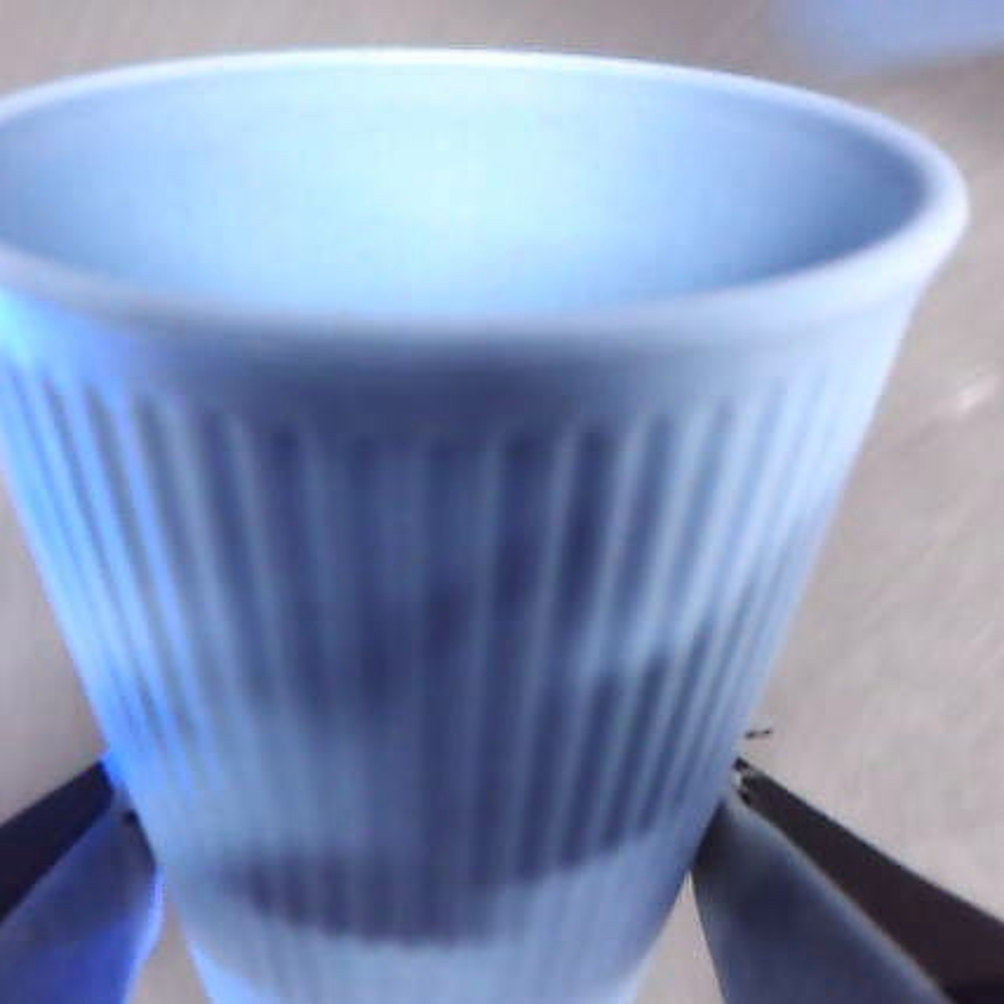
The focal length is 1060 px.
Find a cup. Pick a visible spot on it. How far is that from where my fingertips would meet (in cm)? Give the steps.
Where the fingertips would meet: at (429, 765), depth: about 13.4 cm
Cup: at (429, 389), depth: about 5.4 cm
Forward = object depth - fingertip depth = 5.4 - 13.4 = -8.0 cm
Right of the fingertips: about 0.0 cm
Down from the fingertips: about -3.5 cm
Straight-line distance = sqrt(forward^2 + right^2 + down^2) = sqrt((-8.0)^2 + 0.0^2 + (-3.5)^2) = 8.7 cm
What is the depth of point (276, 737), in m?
0.074
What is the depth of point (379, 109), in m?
0.109
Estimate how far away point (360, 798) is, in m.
0.077
